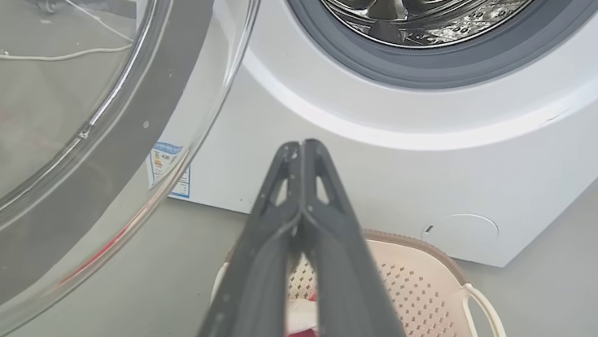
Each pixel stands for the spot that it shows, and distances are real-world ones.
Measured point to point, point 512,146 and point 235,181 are 14.9 inches apart.
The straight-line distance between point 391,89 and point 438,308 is 11.2 inches.
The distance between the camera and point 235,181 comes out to 23.5 inches.
